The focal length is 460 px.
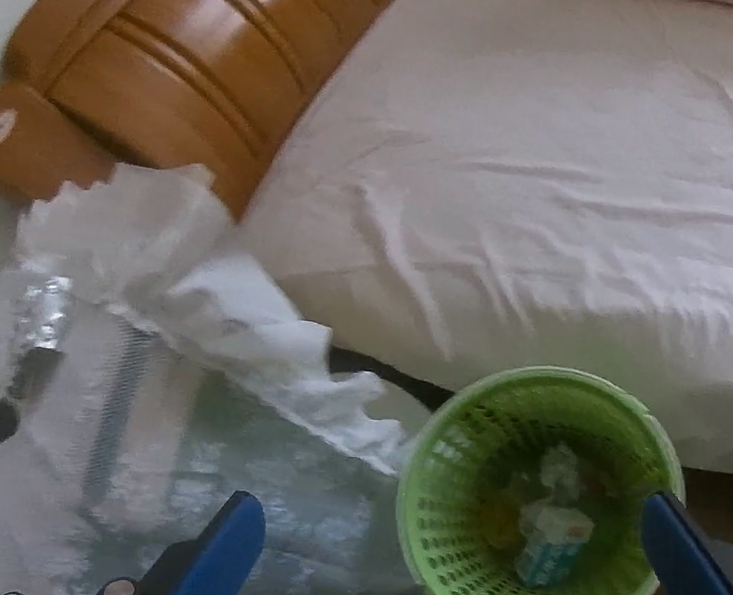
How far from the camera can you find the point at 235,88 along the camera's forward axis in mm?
738

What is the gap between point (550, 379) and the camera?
40.5 cm

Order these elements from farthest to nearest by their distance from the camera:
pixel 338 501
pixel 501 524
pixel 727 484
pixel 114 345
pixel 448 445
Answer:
1. pixel 727 484
2. pixel 501 524
3. pixel 448 445
4. pixel 338 501
5. pixel 114 345

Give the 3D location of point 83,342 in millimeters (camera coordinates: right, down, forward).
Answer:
(-192, 21, 266)

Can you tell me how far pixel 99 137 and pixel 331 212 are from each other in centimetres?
39.9

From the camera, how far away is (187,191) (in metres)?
0.274

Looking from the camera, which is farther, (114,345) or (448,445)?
(448,445)

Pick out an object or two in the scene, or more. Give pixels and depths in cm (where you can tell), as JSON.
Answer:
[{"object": "bed", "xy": [637, 175], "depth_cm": 49.4}, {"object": "white lace cloth", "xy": [273, 509]}, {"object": "wooden headboard", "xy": [213, 27], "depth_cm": 68.3}, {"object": "green mesh trash basket", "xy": [537, 503]}]

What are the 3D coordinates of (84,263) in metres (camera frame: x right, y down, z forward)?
(-0.217, -0.034, 0.304)

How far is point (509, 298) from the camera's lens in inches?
19.18

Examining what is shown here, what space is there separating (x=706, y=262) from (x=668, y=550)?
456 millimetres

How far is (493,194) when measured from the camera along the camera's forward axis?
1.867 ft

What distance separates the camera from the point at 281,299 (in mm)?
304

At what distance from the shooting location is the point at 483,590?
15.98 inches

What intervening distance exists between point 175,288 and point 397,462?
279 mm

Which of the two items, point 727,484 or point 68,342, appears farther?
point 727,484

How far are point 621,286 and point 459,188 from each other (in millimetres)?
255

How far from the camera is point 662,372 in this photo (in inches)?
14.95
